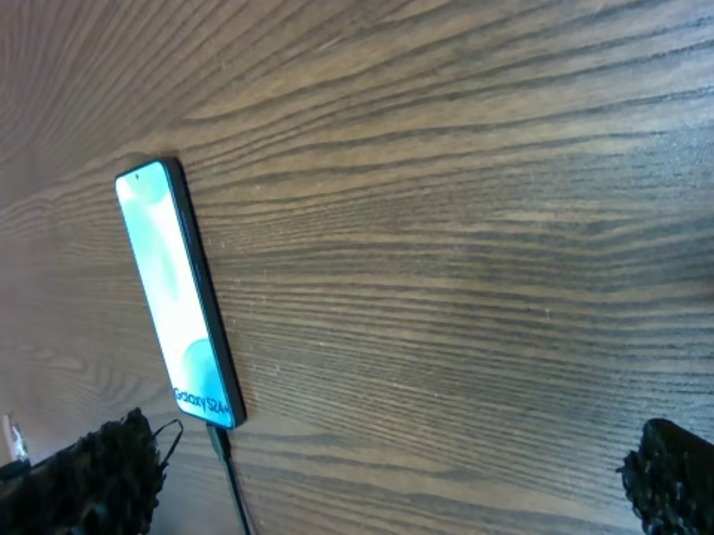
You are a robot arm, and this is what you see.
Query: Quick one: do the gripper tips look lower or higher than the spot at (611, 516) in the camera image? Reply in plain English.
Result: In the camera image, the gripper tips appear higher than the spot at (611, 516).
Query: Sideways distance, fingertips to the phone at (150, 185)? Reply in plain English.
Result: The left/right gap between the gripper fingers and the phone measures 142 mm left.
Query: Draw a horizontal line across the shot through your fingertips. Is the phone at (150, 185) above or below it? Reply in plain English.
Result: In the shot, the phone at (150, 185) is above the fingertips.
